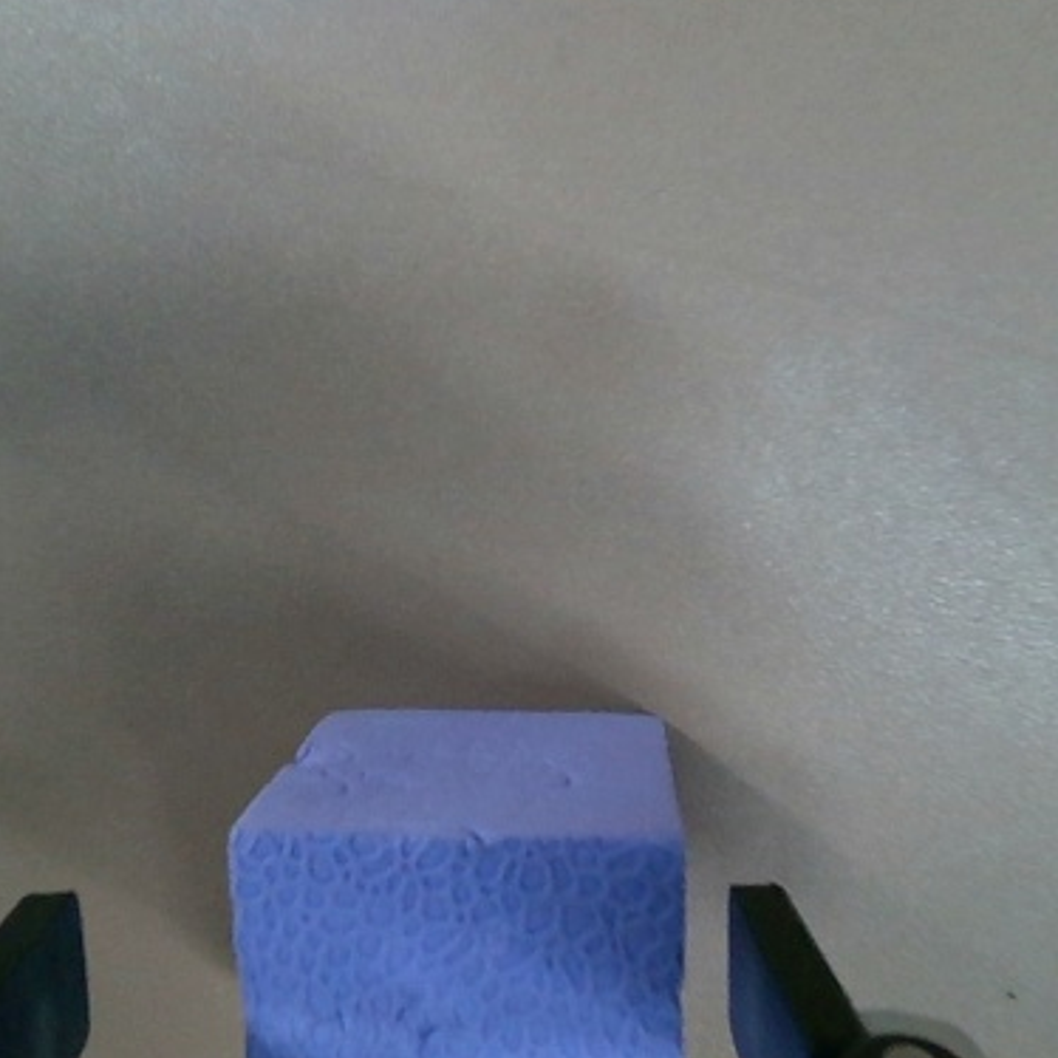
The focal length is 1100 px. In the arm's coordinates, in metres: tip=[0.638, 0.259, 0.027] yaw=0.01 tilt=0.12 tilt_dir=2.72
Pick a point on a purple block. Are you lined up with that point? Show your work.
Purple block: at (454, 957)
Going straight down, the gripper lands at: (410, 903)
Offset right in the picture ≈ 0.010 m
Offset up in the picture ≈ 0.006 m (measured parallel to the ground, though from here the point appears below the landing spot)
Picture right, in the arm's axes = (cos(yaw), sin(yaw)) = (cos(0.01), sin(0.01)) = (1.000, 0.010)
Picture up, in the arm's axes = (-sin(yaw), cos(yaw)) = (-0.010, 1.000)
Move = offset right × picture right + offset up × picture up = 0.010 × (1.000, 0.010) + 0.006 × (-0.010, 1.000) = (0.010, 0.006) m
Goal = tip + move = (0.638, 0.259) + (0.010, 0.006) = (0.648, 0.265) m
Length of the move = √(0.010² + 0.006²) = 0.012 m
Lined up (within 0.02 m)? 0.012 < 0.02, so yes
